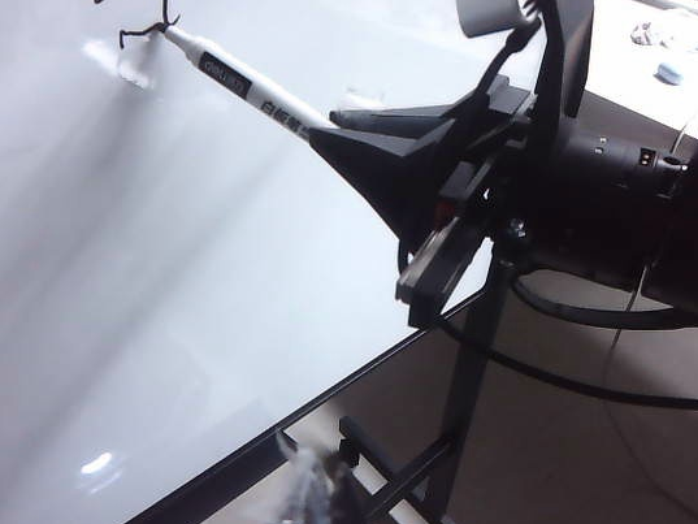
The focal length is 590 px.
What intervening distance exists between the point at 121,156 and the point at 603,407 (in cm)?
143.4

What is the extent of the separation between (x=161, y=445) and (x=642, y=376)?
1419 mm

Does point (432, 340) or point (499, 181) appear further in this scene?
point (432, 340)

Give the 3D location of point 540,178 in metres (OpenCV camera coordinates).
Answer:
(0.071, -0.031, 0.215)

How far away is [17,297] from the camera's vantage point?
1.080ft

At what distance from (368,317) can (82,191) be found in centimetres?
32.1

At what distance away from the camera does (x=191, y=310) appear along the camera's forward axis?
419 millimetres

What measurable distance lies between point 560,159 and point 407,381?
4.460 ft

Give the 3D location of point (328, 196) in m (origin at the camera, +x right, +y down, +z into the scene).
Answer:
(-0.016, -0.050, 0.450)

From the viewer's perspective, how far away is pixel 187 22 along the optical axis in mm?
310

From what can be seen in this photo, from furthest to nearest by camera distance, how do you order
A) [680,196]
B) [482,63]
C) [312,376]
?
[312,376], [482,63], [680,196]

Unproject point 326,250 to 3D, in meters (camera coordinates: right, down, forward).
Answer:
(-0.018, -0.010, 0.485)

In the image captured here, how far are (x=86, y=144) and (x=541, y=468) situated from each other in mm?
1290

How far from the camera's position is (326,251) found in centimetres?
48.6

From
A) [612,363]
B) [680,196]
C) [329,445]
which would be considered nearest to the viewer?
[680,196]

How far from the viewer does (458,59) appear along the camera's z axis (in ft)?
1.53

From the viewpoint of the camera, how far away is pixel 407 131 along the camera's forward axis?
10.44 inches

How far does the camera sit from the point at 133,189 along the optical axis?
340 millimetres

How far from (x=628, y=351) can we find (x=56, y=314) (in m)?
1.59

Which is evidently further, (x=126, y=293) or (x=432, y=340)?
(x=432, y=340)

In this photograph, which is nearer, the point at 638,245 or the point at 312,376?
the point at 638,245

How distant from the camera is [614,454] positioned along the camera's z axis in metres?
1.36

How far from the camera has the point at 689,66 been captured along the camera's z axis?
1.19 metres
